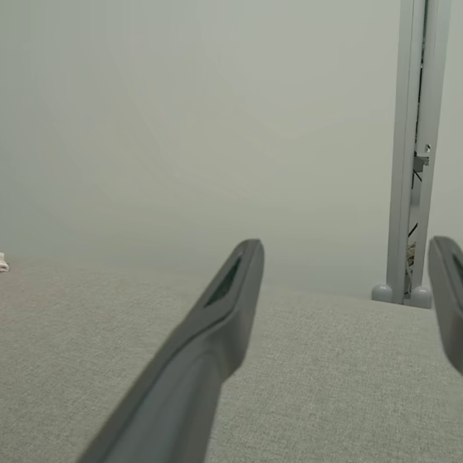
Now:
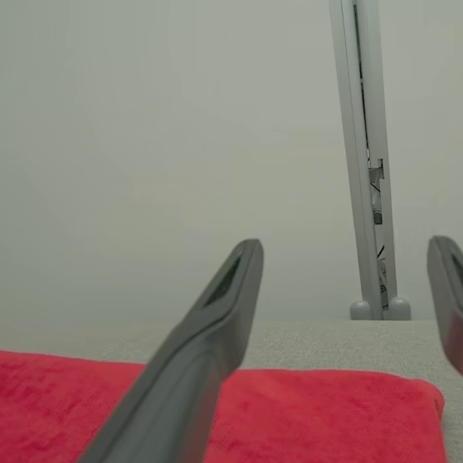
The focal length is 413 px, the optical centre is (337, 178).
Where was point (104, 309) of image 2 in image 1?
[130, 254]
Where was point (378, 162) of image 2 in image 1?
[425, 148]
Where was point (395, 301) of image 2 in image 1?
[418, 290]
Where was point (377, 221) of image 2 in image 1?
[413, 206]
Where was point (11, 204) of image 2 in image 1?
[54, 139]
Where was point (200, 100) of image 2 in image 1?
[253, 62]
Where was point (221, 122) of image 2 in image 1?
[271, 86]
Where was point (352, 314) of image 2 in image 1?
[374, 297]
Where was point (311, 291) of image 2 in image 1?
[335, 267]
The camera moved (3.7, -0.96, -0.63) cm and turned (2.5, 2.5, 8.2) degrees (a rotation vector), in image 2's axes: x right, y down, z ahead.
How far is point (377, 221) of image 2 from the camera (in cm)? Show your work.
Match in image 1: (413, 206)
Lens distortion: small
With the camera's turn undone = (413, 206) rotated by (-2.5, -2.5, -8.2) degrees = (399, 214)
Disparity in x = 399 - 377 = 22 px
Pixels from centre = 399 - 337 = 62 px
Depth = (focal length × move right - pixels from centre × move ahead) / disparity = (413 × 3.7 - 62 × (-0.63)) / 22 = (1528.1 - (-39.06)) / 22 = 1567.16 / 22 = 71.2 cm
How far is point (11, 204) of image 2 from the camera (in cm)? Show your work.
Match in image 1: (54, 139)
Lens distortion: too large to triangulate
Estimated depth ≈ 79.6 cm
